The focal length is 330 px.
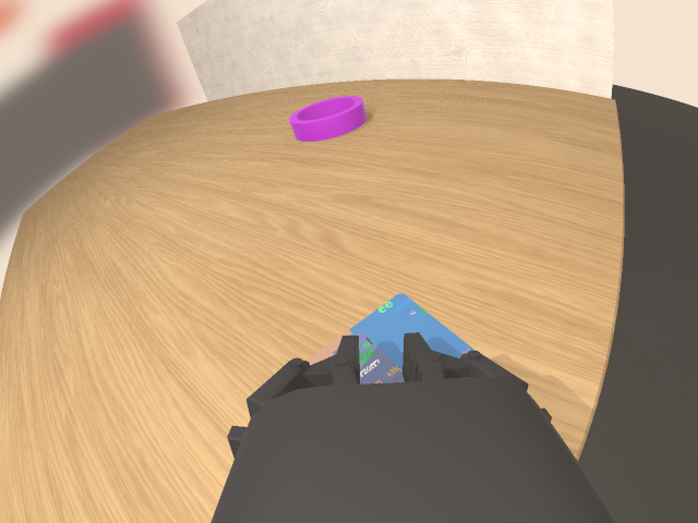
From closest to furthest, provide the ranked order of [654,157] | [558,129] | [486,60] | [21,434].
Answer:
[21,434] → [558,129] → [486,60] → [654,157]

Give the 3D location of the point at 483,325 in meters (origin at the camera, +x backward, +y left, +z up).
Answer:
(-0.148, -0.064, -0.030)

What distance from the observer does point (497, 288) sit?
0.528ft

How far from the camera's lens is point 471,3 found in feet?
1.816

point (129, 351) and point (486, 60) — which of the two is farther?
point (486, 60)

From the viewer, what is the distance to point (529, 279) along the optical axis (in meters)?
0.159

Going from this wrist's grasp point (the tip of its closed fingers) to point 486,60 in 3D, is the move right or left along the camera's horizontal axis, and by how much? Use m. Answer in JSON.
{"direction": "right", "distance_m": 0.308}

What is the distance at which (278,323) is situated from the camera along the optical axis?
18.0 cm

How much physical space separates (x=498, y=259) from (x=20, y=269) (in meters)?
0.729

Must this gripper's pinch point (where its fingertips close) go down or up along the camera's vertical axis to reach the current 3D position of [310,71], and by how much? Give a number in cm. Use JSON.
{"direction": "up", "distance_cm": 66.7}

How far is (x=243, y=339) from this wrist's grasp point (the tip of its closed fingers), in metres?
0.083

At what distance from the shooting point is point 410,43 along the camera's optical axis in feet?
2.354

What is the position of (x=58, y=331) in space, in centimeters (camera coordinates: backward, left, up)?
(-23.0, 27.8, -6.7)

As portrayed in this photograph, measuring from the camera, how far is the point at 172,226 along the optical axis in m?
0.306

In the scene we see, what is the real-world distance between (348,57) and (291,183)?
76.9 cm

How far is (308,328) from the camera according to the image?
173 mm

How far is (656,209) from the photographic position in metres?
1.314

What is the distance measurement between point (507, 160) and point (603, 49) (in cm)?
55.5

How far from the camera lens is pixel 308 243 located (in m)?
0.227

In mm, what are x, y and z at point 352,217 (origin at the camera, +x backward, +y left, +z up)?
(-236, -3, 31)

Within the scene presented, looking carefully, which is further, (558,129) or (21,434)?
(558,129)

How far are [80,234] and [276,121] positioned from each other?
357 millimetres

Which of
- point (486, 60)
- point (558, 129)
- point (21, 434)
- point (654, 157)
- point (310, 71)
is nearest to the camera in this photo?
point (21, 434)

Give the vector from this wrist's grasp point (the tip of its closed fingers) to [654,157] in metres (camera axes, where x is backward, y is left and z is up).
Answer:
(-1.509, -2.244, 0.808)

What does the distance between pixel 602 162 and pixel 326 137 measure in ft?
0.939

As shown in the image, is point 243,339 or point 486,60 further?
point 486,60

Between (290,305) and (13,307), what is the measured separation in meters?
0.464
